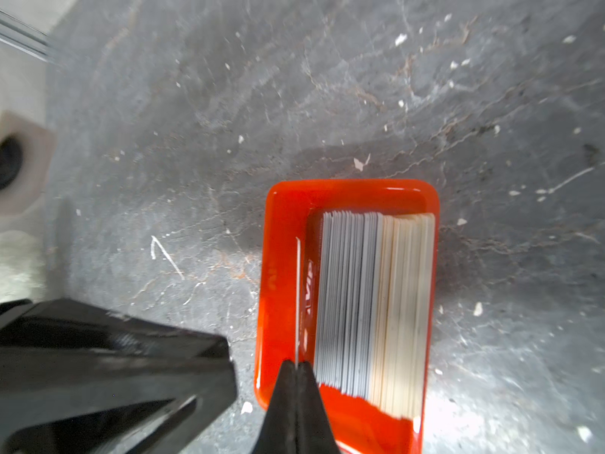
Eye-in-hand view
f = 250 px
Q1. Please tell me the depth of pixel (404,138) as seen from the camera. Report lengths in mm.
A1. 161 mm

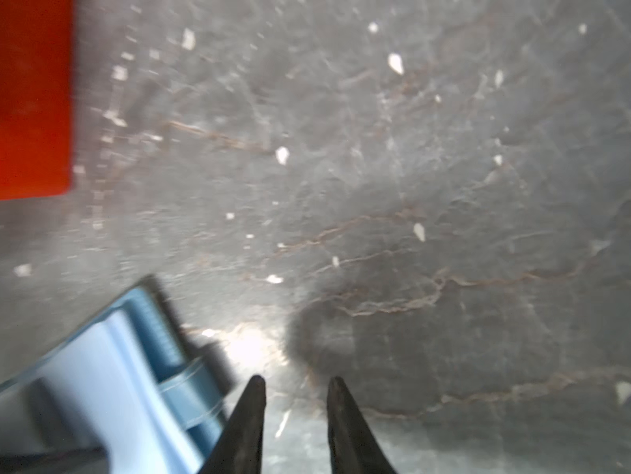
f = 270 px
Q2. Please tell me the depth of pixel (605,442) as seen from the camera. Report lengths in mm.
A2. 96 mm

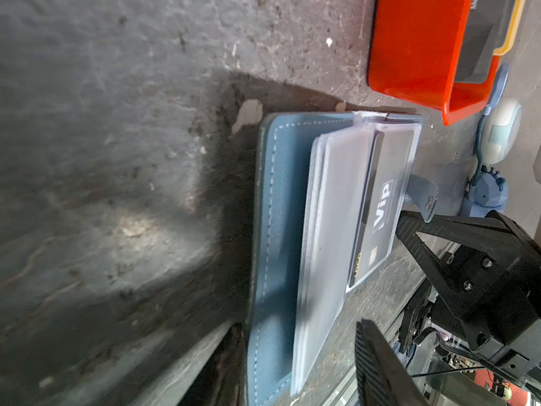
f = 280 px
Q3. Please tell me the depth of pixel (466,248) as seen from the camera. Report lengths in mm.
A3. 200 mm

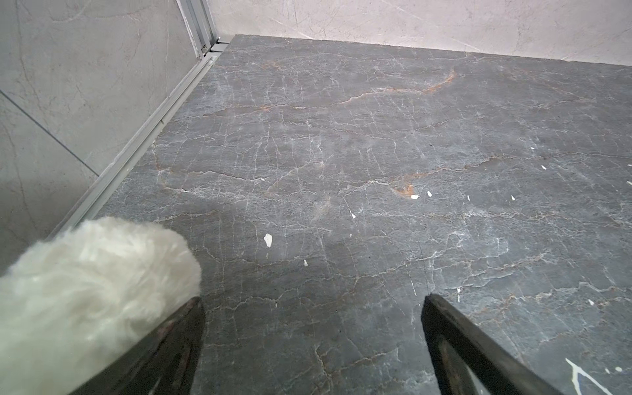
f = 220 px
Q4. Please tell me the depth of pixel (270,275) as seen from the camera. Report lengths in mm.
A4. 159 mm

